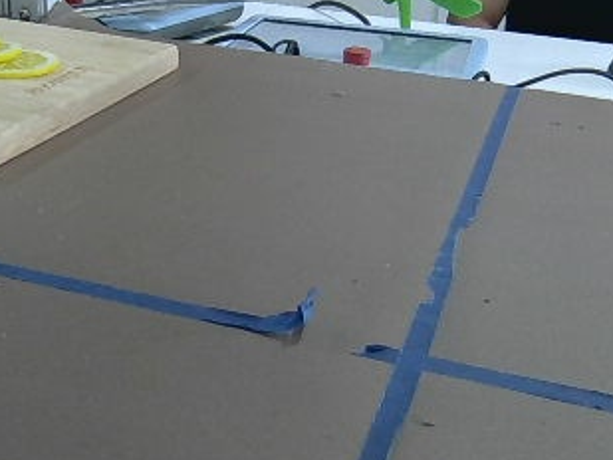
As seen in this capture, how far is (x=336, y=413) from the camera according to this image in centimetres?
30.5

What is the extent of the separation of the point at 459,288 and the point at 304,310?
0.079 metres

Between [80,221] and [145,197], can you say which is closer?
[80,221]

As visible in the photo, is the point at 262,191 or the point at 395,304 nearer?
the point at 395,304

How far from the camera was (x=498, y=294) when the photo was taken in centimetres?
39.5

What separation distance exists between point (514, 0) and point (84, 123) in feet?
3.851

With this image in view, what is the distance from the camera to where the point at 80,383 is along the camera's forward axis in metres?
0.307

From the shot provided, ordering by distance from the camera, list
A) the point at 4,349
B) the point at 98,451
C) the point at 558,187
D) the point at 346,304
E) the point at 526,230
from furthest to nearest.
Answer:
1. the point at 558,187
2. the point at 526,230
3. the point at 346,304
4. the point at 4,349
5. the point at 98,451

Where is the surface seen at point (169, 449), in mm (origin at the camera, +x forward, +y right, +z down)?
(280, -43, 68)

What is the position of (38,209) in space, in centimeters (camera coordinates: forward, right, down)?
(43.4, -12.8, -1.0)

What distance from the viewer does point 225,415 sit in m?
0.298

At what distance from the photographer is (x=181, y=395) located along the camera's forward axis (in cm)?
30.6

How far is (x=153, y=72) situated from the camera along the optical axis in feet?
2.059

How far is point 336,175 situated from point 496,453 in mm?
239

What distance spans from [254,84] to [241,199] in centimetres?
20.8

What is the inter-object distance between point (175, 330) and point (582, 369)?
0.499 feet

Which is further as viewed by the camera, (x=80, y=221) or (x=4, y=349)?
(x=80, y=221)

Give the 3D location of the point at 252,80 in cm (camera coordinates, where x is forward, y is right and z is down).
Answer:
(66.3, -3.9, -10.7)

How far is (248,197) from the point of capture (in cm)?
46.7

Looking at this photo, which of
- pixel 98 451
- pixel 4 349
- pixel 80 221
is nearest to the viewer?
pixel 98 451

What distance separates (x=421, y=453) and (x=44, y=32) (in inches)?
19.17

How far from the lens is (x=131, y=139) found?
52.9 cm

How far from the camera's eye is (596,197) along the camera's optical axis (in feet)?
1.657
